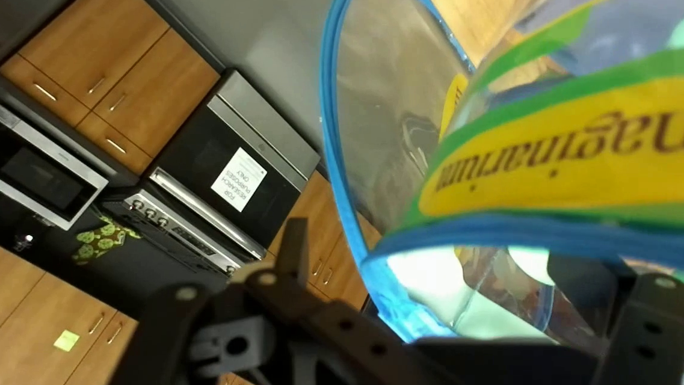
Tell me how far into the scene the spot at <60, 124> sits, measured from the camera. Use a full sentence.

The camera sees the spot at <60, 124> at a depth of 6.5 feet.

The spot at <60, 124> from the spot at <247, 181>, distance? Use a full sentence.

distance from the spot at <60, 124> to the spot at <247, 181> is roughly 3.0 feet

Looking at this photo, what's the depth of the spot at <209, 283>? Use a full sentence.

Along the camera's viewing axis, the spot at <209, 283> is 9.1 feet out.

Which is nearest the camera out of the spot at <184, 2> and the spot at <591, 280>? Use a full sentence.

Of the spot at <184, 2> and the spot at <591, 280>, the shallower in depth is the spot at <591, 280>.

